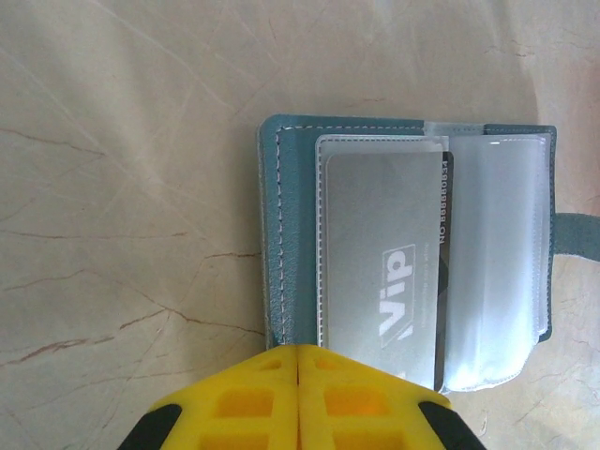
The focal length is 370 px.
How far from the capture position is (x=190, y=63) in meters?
0.082

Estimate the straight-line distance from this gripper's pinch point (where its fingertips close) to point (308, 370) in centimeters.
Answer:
1.9

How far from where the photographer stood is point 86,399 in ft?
0.251

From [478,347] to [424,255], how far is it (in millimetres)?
51

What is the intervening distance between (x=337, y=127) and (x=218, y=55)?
0.033 m

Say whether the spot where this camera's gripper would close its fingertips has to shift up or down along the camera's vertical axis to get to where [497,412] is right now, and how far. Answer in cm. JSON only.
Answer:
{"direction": "down", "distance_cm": 5.5}

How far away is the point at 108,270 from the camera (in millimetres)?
77

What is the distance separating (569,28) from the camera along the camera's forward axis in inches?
7.04

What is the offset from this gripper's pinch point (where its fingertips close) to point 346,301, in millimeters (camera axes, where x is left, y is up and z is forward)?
(-13, 15, 8)

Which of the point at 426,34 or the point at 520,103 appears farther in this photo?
the point at 520,103

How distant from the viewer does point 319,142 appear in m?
0.089

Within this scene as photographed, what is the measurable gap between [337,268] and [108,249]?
0.179 feet

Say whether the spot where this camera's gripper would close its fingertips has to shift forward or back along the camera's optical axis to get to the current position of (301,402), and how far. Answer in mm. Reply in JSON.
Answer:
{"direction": "back", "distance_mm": 29}

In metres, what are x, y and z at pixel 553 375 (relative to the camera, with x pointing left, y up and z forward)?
(-0.148, -0.086, 0.209)

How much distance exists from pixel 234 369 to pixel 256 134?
55 mm

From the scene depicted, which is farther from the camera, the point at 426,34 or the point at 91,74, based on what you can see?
the point at 426,34

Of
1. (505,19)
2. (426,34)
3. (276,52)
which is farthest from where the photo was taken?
(505,19)

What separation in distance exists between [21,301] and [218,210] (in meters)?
0.043

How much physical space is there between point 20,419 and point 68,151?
53 millimetres

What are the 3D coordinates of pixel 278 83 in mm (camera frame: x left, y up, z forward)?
(4, 37, 94)

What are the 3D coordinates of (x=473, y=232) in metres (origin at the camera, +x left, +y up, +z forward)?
(-0.064, -0.002, 0.131)

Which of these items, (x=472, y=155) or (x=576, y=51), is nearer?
(x=472, y=155)

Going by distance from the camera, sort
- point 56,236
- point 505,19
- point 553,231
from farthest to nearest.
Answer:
point 553,231, point 505,19, point 56,236

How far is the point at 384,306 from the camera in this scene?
0.360 ft

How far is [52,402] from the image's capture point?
73 mm

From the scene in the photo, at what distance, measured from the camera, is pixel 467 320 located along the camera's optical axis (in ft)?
0.443

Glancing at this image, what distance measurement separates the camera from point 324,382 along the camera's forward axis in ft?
0.230
